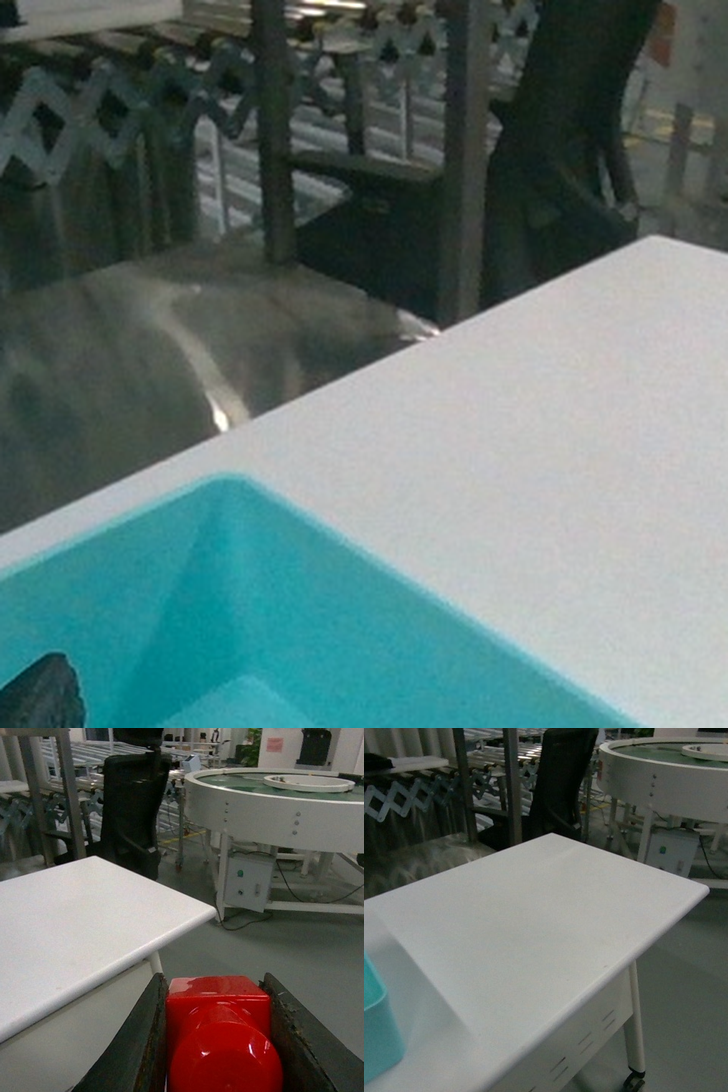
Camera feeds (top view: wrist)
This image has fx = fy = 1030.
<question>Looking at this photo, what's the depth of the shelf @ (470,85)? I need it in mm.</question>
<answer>I'd say 1173 mm.</answer>
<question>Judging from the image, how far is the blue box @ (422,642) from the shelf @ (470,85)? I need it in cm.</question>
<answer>I'd say 93.5 cm.</answer>
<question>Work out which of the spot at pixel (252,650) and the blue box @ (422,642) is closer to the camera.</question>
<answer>That's the blue box @ (422,642).</answer>
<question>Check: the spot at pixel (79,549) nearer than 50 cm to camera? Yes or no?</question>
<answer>Yes</answer>
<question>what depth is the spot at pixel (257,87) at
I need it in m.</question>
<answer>1.469 m, roughly.</answer>
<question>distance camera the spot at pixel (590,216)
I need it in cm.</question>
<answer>Approximately 149.8 cm.</answer>
